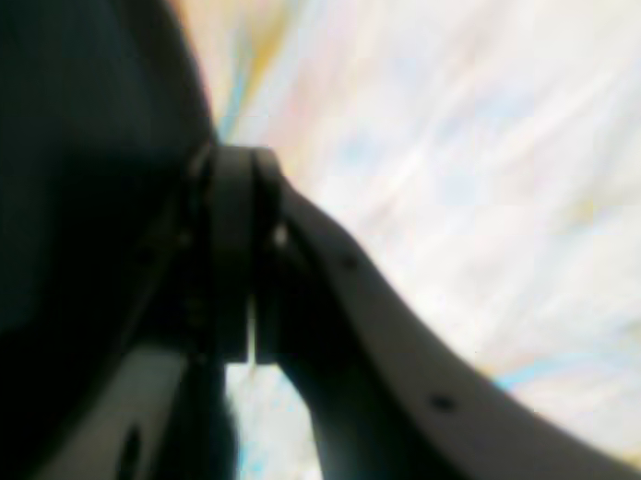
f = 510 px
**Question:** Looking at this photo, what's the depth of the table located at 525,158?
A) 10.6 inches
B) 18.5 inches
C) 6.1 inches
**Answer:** C

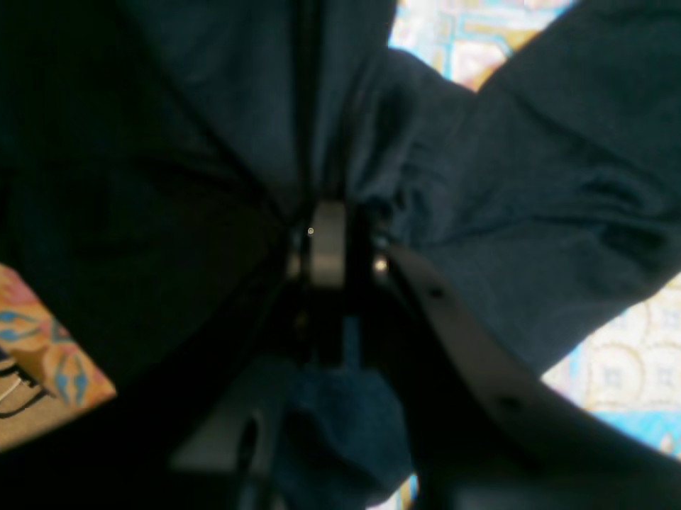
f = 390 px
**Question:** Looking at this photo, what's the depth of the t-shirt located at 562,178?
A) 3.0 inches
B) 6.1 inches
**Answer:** B

